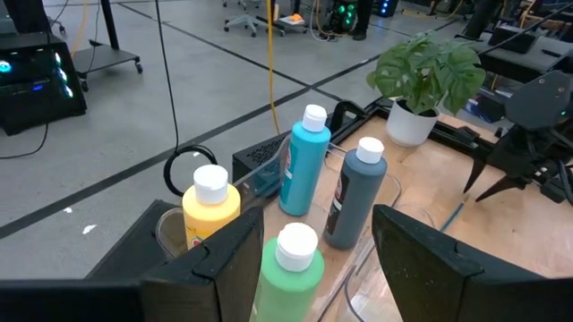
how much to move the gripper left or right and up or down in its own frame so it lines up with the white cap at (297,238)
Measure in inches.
Left 0.2 inches, down 2.4 inches

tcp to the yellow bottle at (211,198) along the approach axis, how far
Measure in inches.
Approximately 4.6 inches

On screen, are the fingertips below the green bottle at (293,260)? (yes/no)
No

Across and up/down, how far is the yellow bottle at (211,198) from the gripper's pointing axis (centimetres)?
Left 7.4 centimetres, down 5.2 centimetres

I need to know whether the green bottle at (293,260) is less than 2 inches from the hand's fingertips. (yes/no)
No

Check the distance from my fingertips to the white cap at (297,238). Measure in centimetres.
Approximately 9.6 centimetres

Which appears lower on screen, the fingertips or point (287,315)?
Point (287,315)

